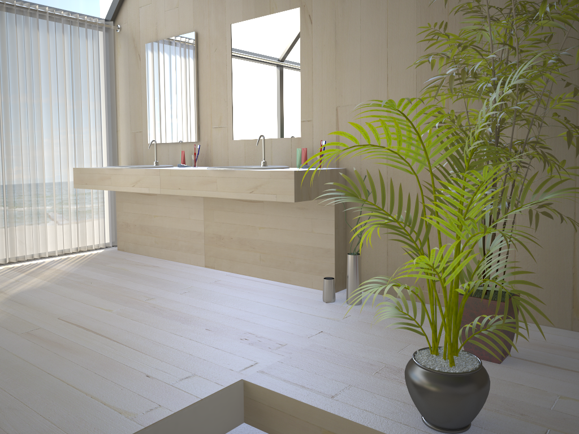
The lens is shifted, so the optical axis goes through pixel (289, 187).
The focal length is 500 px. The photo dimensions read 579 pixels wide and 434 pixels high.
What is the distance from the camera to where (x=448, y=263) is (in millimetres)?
1713

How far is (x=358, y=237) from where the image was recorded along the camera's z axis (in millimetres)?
2890

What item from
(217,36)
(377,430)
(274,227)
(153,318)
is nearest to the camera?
(377,430)

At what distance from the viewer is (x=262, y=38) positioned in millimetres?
3565

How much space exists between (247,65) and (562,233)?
2.33 meters

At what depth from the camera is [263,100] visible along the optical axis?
141 inches

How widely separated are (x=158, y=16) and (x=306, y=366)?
3.36 m

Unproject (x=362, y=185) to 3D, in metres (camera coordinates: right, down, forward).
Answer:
(0.24, -0.01, 1.67)

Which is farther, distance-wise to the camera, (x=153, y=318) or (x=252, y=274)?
(x=252, y=274)

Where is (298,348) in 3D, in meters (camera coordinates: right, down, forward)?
(0.04, 0.72, 2.23)

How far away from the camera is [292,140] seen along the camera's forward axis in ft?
11.3

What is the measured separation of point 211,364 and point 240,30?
250 centimetres

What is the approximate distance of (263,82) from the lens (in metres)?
3.58

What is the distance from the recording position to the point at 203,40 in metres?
3.94

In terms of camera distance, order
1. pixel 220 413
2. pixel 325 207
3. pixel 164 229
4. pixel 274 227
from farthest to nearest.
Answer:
pixel 164 229 > pixel 274 227 > pixel 325 207 > pixel 220 413

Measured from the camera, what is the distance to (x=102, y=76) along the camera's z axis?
456 centimetres

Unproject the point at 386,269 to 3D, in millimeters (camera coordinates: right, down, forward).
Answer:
(587, 499, 3031)

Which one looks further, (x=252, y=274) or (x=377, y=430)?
(x=252, y=274)

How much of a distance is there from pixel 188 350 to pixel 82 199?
2688 mm

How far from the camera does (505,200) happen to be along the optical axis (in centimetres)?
158

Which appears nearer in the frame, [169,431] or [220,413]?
[169,431]

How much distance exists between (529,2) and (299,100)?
5.68 feet

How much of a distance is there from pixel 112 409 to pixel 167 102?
2.96 metres
